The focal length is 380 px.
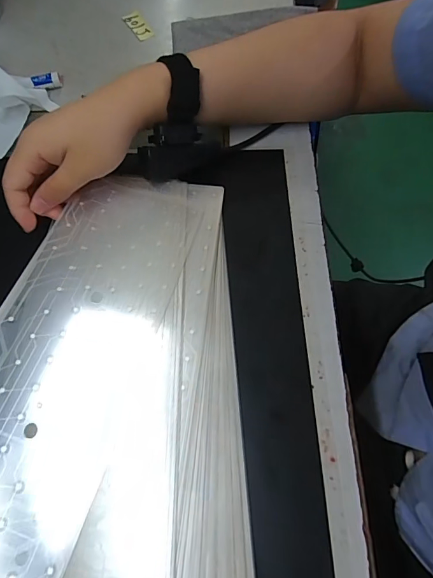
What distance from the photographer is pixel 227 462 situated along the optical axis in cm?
27.0

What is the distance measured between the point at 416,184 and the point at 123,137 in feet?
4.177

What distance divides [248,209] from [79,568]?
26.0 centimetres

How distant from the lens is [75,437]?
262 millimetres

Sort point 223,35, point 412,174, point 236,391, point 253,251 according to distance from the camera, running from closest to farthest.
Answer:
point 236,391, point 253,251, point 223,35, point 412,174

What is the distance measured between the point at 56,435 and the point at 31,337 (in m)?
0.066

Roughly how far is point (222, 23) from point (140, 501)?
0.477 meters

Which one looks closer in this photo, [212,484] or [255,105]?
[212,484]

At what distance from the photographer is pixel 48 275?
0.950 feet

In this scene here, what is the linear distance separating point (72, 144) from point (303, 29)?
22.1 centimetres

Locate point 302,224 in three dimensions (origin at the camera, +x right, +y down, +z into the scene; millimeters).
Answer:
(72, -59, 331)

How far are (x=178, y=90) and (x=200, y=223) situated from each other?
111 millimetres

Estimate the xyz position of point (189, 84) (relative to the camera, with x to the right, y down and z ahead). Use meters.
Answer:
(-0.022, -0.166, 0.282)

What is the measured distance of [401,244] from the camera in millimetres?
1363

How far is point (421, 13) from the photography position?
0.264 meters

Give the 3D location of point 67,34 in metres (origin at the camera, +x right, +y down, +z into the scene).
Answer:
(-0.190, -0.325, 0.420)

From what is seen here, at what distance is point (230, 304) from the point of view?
0.302 meters

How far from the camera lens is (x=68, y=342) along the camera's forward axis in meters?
0.278

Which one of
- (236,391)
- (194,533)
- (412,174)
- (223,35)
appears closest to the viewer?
(194,533)

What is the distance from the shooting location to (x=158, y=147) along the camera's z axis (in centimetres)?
31.2

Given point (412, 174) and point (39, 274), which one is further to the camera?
point (412, 174)

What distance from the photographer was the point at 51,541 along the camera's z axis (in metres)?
0.247

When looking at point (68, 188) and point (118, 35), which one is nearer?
point (68, 188)
